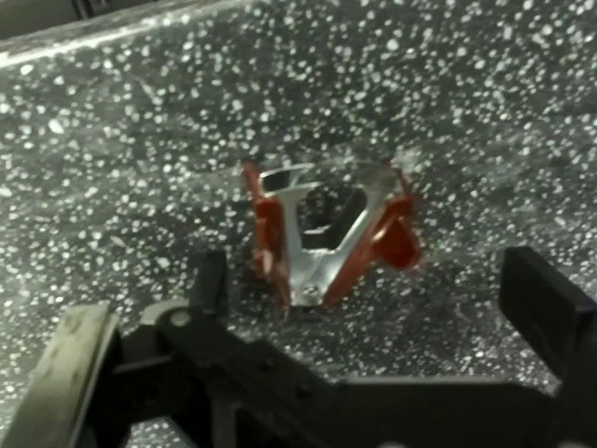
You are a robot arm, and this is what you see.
Question: I need the actual distance from the spot at pixel <277, 422> to the spot at pixel <132, 292>, not the on-screen one. Tell me briefly.
Answer: Somewhere around 9.9 centimetres.

Question: From where this photo was taken, how far away is the spot at pixel <533, 344>? Tell me briefly.
Answer: Close to 14.8 centimetres.

Question: Can you measure the spot at pixel <533, 344> to the spot at pixel <433, 192>? Tell me briefly.
Answer: About 5.5 centimetres apart.

Question: Does the spot at pixel <334, 16> lie farther from the camera than the spot at pixel <433, 192>?
Answer: no

Question: Which one's further back, the spot at pixel <426, 213> or the spot at pixel <277, 422>? Tell me briefly.
Answer: the spot at pixel <426, 213>

